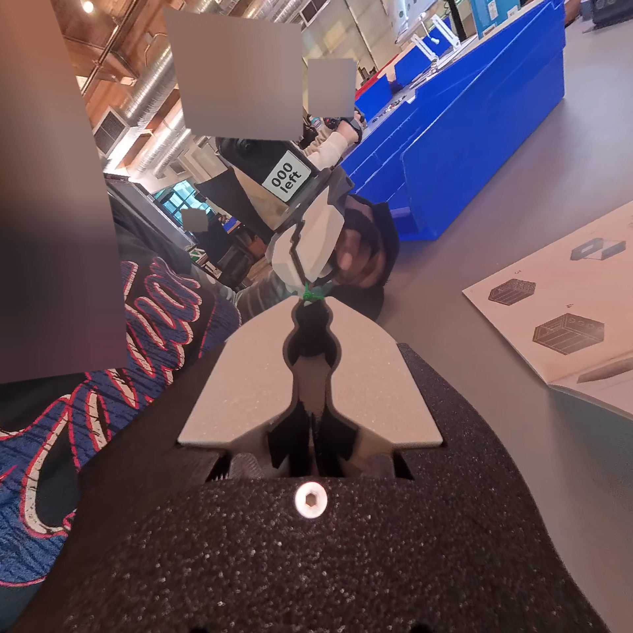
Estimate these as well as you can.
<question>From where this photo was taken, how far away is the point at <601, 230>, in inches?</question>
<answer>About 7.1 inches.</answer>
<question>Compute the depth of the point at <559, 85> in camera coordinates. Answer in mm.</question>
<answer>Around 322 millimeters.</answer>
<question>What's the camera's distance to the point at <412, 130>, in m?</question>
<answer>0.467 meters, roughly.</answer>
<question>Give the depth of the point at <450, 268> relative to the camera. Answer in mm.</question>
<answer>Roughly 254 millimeters from the viewpoint.</answer>
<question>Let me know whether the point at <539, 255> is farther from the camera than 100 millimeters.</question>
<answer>Yep.</answer>
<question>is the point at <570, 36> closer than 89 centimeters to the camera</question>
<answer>Yep.</answer>
